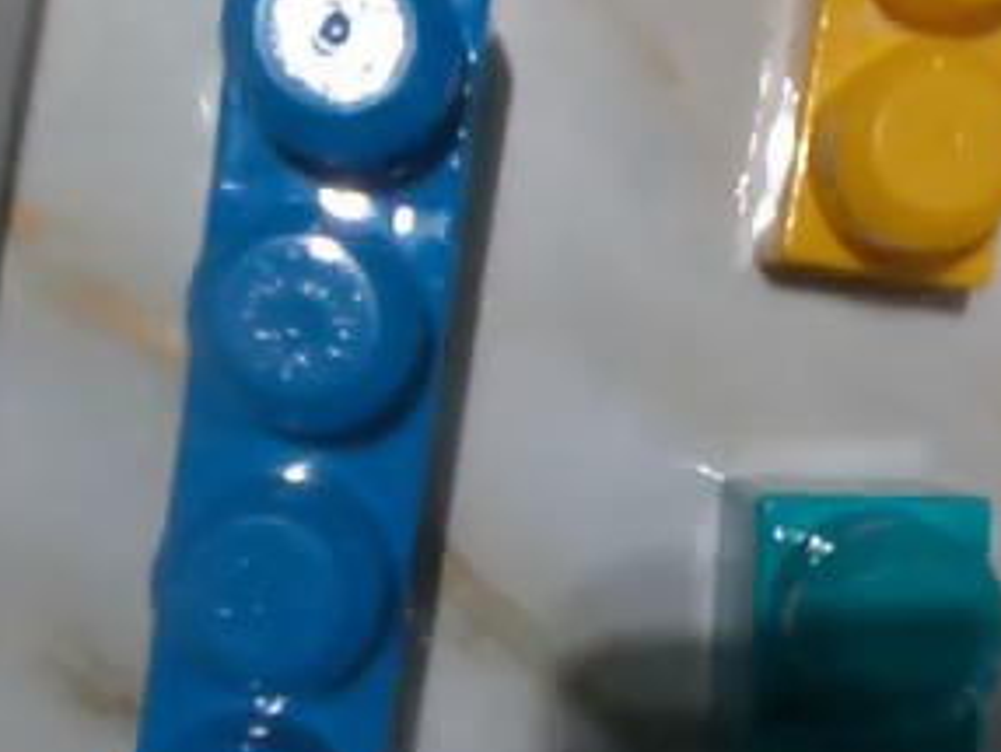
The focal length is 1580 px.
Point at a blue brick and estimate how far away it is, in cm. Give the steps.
Position in the image: (355, 19)
Endpoints: (184, 425), (433, 457)
Span in the image = sqrt((433 - 184)**2 + (457 - 425)**2) = 251 px
True span ~ 3.2 cm
Depth = focal length * true span / span in the image = 1580 * 3.2 / 251 = 20.1 cm
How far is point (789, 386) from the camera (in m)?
0.25
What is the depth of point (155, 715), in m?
0.21
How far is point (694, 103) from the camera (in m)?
0.24
